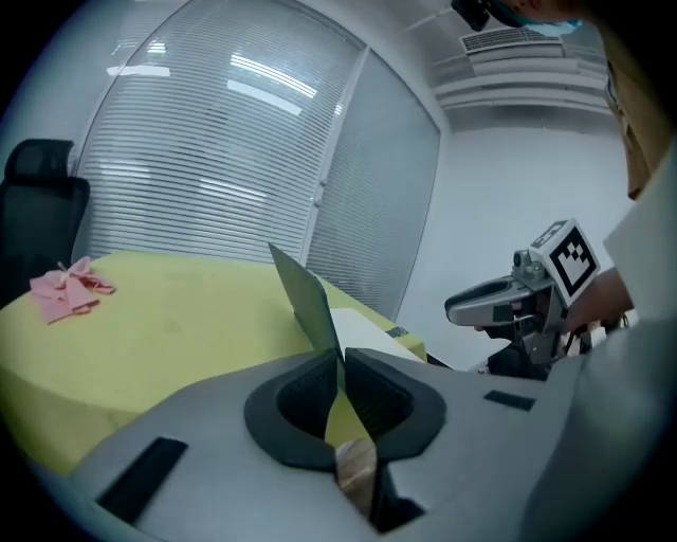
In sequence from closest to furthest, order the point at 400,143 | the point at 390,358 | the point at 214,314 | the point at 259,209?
the point at 390,358 → the point at 214,314 → the point at 259,209 → the point at 400,143

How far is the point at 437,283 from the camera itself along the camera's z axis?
127.4cm

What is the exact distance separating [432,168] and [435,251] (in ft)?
2.49

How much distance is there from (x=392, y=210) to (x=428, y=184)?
576 millimetres

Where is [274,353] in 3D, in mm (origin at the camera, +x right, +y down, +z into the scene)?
(-82, 104, 181)

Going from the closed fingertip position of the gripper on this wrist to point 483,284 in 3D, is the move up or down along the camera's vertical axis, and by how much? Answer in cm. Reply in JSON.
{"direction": "up", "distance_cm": 3.3}

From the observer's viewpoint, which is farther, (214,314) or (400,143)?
(400,143)

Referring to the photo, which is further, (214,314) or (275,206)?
(275,206)

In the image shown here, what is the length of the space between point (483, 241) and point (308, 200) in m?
1.39

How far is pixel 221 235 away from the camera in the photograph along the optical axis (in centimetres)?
50.9

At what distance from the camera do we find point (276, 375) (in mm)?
65

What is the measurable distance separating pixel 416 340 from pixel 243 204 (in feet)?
2.29

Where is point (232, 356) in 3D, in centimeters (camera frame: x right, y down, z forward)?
(-12.3, 9.9, 15.1)

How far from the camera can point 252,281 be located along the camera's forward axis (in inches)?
16.03

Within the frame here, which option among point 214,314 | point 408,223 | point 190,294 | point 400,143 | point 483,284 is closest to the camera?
point 483,284

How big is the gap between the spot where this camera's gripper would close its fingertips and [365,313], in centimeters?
29.2

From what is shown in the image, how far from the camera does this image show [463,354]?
3.619 feet

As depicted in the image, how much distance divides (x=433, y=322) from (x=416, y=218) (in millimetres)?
934

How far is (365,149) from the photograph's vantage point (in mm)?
767

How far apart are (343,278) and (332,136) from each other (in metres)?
0.77

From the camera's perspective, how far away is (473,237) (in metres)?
1.10

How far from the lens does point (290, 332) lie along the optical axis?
0.766 ft

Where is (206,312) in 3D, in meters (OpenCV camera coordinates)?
(-0.213, 0.068, 0.209)

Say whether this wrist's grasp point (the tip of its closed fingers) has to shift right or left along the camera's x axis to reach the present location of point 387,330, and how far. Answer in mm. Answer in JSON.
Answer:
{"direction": "right", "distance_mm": 95}

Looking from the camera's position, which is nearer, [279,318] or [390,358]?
[390,358]

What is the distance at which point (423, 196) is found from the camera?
3.905ft

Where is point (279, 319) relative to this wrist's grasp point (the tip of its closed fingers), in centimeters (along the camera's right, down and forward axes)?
(-11.2, 3.2, 15.4)
